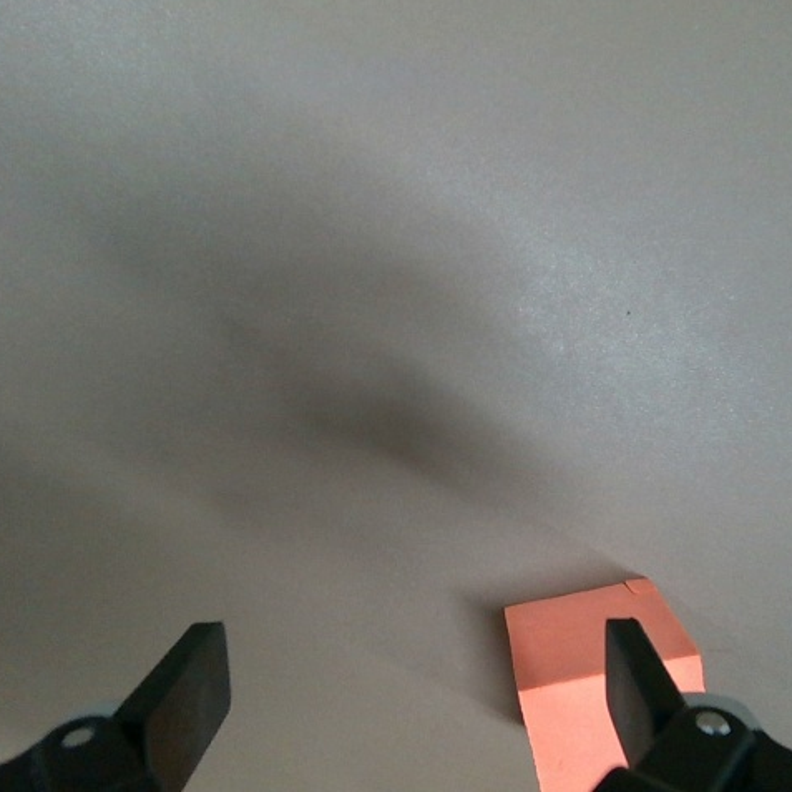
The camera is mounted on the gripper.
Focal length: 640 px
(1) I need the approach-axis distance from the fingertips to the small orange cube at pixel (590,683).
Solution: Around 43 mm to go.
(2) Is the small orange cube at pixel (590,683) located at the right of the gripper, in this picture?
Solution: yep
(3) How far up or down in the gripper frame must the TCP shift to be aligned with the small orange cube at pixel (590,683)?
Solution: Move 41 mm down.
